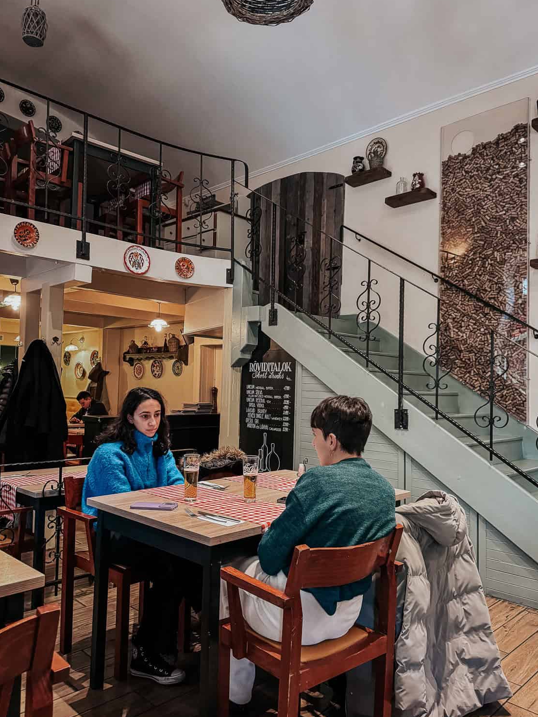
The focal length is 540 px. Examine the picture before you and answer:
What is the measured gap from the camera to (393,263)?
5.72 m

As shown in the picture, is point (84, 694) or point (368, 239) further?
point (368, 239)

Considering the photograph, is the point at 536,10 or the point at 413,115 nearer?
the point at 536,10

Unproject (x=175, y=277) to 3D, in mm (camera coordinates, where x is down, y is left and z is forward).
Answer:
(-785, 914, 5291)

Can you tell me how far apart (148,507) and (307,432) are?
2861mm

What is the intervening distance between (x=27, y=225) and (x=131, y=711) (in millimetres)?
3514

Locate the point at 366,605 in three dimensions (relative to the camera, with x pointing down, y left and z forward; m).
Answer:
(0.95, -0.37, 2.06)

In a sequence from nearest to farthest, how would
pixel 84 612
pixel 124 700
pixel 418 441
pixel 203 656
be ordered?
pixel 203 656, pixel 124 700, pixel 84 612, pixel 418 441

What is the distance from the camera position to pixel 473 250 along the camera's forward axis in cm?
511

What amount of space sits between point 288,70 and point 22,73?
3.19m

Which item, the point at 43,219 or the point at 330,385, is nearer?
the point at 330,385

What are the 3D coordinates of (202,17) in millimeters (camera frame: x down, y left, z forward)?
(-3293, 643, 5270)

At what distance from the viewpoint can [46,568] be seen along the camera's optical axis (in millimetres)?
3803

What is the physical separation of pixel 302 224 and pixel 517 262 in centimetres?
272

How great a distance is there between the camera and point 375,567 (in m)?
1.82

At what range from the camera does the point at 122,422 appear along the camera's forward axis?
298 cm

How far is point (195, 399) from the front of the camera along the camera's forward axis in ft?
31.8

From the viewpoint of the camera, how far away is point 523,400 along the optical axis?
4686mm

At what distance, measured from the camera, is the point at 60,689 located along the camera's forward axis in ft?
7.85

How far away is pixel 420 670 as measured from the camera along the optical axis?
2021 mm

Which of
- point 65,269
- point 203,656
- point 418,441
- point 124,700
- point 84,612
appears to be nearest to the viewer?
point 203,656

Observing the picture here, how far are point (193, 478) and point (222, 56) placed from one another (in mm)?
4997

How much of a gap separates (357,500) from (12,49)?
258 inches
